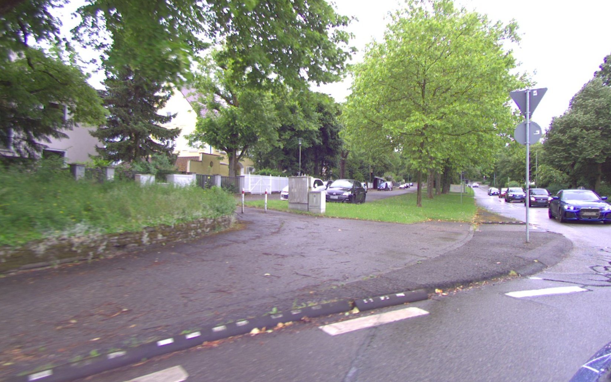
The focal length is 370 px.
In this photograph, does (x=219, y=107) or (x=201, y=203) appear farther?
(x=219, y=107)

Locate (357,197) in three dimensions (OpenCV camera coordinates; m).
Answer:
(2.91, 0.37, 20.90)

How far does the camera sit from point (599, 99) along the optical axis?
139 ft

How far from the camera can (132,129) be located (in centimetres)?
2042

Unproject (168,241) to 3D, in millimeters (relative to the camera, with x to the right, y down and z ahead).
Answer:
(-2763, 967, 7386)

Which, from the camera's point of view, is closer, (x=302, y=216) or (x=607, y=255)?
(x=607, y=255)

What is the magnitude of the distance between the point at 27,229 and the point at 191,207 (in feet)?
11.2

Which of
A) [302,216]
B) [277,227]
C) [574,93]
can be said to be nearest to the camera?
[277,227]

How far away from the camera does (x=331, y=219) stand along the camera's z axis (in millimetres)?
13642

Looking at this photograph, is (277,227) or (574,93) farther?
(574,93)

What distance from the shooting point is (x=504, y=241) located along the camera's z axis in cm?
933

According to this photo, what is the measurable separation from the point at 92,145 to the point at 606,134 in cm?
5161

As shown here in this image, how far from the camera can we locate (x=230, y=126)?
28.3 m

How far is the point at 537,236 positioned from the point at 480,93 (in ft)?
42.2

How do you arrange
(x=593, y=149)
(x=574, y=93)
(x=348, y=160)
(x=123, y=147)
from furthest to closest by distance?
(x=348, y=160) → (x=574, y=93) → (x=593, y=149) → (x=123, y=147)

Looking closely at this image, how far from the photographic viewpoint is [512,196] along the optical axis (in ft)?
133

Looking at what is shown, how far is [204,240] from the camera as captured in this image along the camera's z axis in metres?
7.95

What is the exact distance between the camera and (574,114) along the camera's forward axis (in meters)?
43.6

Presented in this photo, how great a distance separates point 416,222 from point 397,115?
29.7 feet

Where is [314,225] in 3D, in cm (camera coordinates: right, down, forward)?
(27, 102, 1147)

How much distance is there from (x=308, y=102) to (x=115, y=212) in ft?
14.5

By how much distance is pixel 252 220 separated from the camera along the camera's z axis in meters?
11.8

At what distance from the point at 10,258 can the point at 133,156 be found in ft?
60.2
